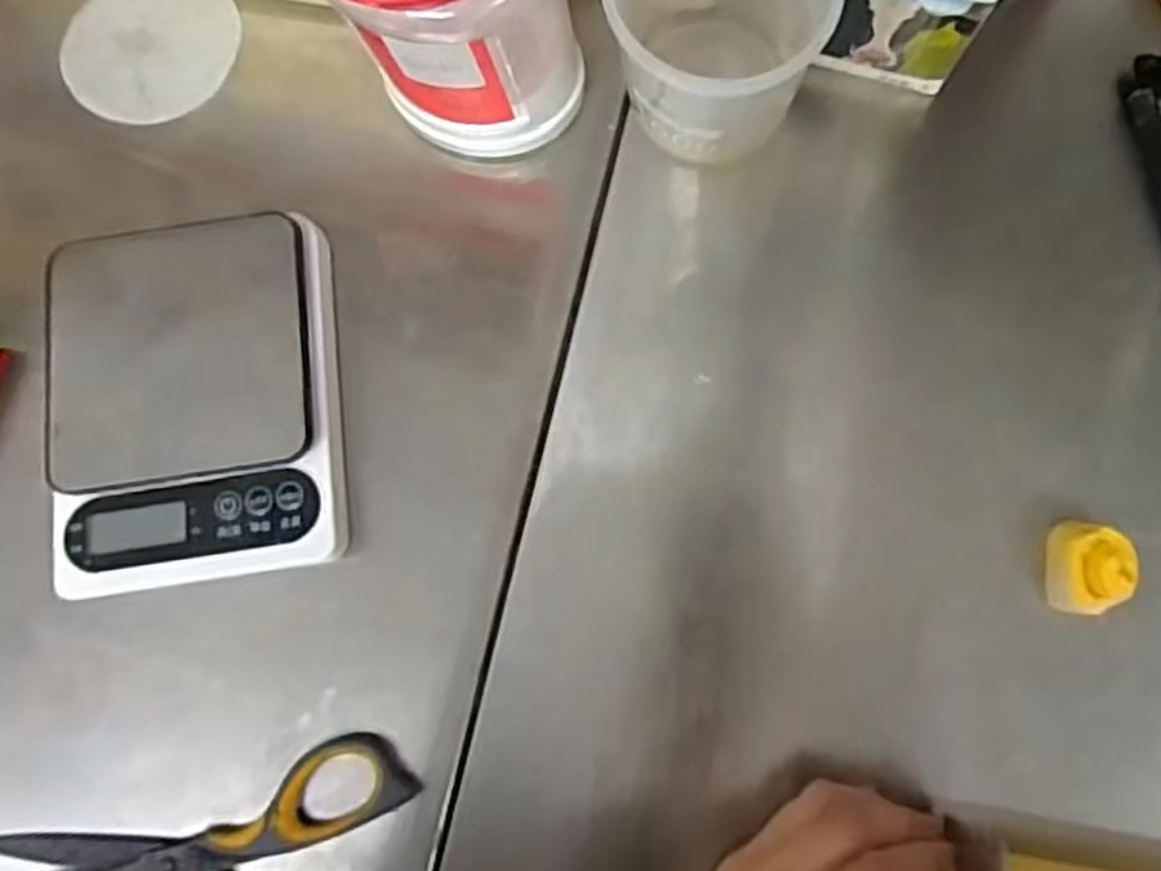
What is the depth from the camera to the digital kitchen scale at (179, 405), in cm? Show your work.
Edges: (195, 222), (195, 583)
True size across the line of sight ≈ 17.7 cm
Size in pixels = 583 − 222 = 361 px
Focal length ≈ 920 px
Distance from the camera = focal length × true size ÷ size in pixels = 920 × 17.7 ÷ 361 = 45.1 cm
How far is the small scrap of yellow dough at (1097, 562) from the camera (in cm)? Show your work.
Edges: (1042, 568), (1140, 568)
True size across the line of sight ≈ 4.7 cm
Size in pixels = 1140 − 1042 = 98 px
Distance from the camera = focal length × true size ÷ size in pixels = 920 × 4.7 ÷ 98 = 44.1 cm
